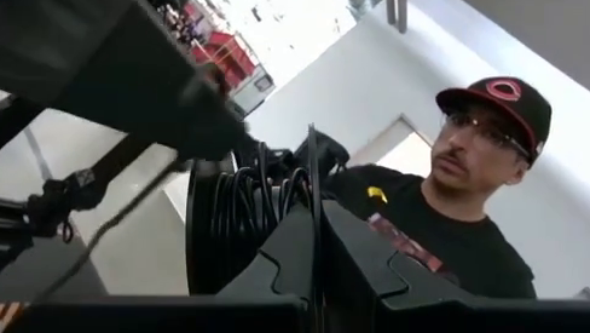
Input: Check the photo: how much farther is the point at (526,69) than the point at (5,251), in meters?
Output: Roughly 2.5 m
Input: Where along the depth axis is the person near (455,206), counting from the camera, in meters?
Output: Roughly 0.8 m
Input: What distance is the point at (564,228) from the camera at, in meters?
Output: Roughly 3.0 m
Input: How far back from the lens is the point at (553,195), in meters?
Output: Roughly 3.0 m
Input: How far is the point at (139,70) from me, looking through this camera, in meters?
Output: Roughly 0.1 m
